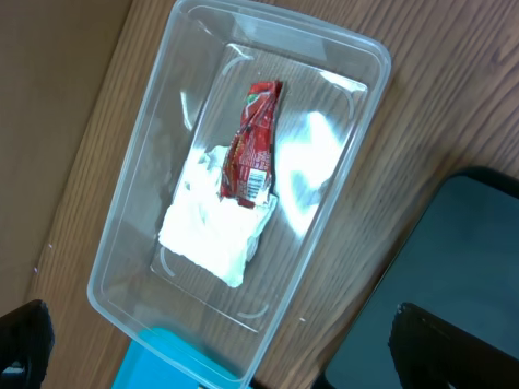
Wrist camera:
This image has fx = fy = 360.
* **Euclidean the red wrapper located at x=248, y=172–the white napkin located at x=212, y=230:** 80 mm
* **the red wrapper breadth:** 40 mm
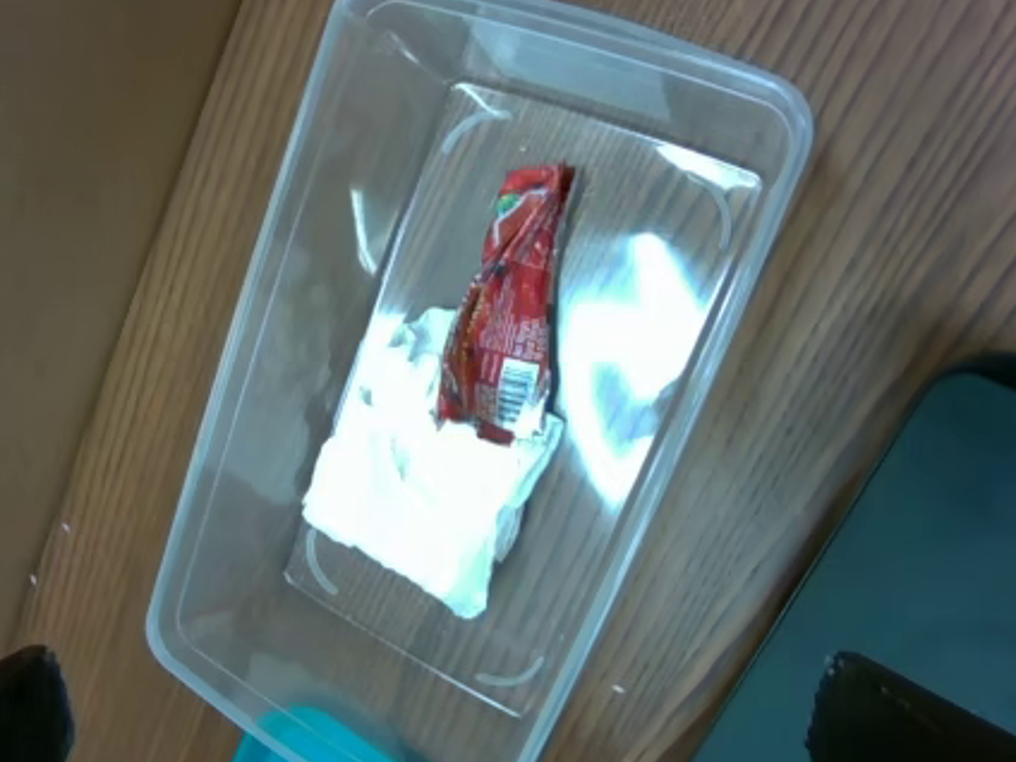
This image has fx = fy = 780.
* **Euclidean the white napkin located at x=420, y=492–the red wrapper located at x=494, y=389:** 70 mm
